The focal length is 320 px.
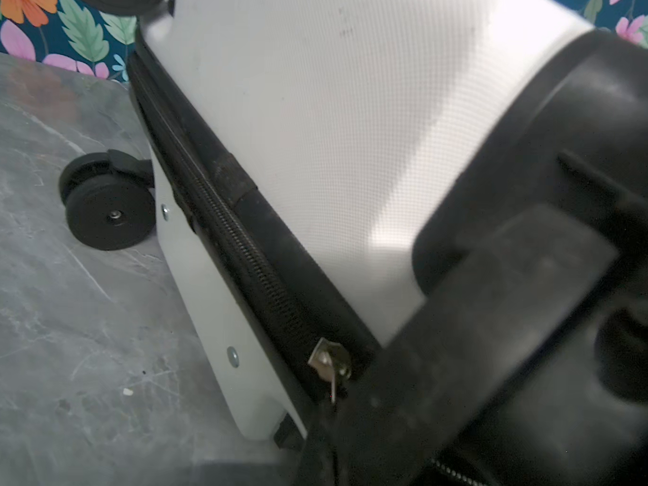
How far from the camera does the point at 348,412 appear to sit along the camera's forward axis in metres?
0.072

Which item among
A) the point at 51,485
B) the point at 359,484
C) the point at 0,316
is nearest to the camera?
the point at 359,484

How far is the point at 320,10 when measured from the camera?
0.353ft

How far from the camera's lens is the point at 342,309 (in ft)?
0.369

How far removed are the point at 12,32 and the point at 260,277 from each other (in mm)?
570

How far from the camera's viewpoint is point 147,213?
285 millimetres

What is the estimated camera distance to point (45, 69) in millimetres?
442

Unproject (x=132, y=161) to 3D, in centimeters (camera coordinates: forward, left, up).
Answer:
(27.2, 15.8, 6.3)

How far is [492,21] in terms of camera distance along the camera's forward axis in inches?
3.01

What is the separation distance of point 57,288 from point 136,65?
0.555 feet

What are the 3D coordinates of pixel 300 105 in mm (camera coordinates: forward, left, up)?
(118, 9, 48)

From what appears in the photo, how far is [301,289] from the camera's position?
121 millimetres

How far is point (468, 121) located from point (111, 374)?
0.860ft

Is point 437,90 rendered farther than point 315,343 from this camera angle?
No

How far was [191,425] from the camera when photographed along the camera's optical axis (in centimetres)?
22.3

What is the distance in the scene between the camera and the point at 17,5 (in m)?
0.423

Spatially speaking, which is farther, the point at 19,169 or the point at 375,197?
the point at 19,169

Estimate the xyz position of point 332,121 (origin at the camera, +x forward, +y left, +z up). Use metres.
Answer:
(0.107, -0.003, 0.038)

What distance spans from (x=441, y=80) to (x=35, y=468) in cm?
27.0

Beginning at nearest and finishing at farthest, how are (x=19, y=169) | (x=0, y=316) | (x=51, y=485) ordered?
(x=51, y=485), (x=0, y=316), (x=19, y=169)

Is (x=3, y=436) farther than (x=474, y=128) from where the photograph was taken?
Yes

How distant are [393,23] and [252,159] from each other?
7.7 centimetres

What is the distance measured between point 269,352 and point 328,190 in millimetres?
65
